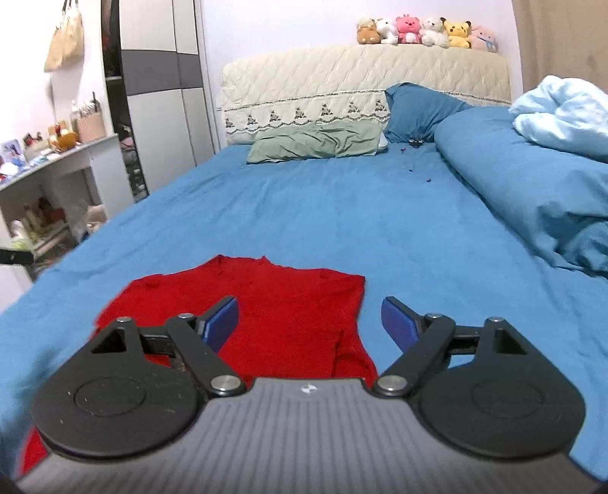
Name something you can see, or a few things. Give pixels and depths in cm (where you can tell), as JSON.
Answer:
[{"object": "rolled blue duvet", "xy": [524, 190], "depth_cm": 42.3}, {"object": "pale blue blanket", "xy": [562, 114]}]

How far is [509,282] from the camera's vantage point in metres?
0.390

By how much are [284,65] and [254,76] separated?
187mm

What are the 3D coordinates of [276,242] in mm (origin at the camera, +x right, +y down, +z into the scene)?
(-72, -2, 634)

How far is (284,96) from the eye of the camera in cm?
146.5

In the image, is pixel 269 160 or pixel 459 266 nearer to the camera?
pixel 459 266

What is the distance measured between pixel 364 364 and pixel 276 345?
11.8cm

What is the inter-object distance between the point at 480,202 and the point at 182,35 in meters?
1.948

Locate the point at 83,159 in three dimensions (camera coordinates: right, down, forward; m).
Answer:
(-1.077, -0.405, 0.989)

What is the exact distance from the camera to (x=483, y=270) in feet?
1.413

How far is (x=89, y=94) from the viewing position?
95.8cm

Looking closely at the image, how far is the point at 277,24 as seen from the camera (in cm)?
133.1

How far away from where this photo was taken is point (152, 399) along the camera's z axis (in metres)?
0.048

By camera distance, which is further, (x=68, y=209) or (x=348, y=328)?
(x=68, y=209)

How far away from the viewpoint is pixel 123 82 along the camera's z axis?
1087 mm

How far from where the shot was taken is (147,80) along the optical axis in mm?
1226

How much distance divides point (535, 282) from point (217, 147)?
5.535ft

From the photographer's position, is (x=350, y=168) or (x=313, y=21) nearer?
(x=350, y=168)
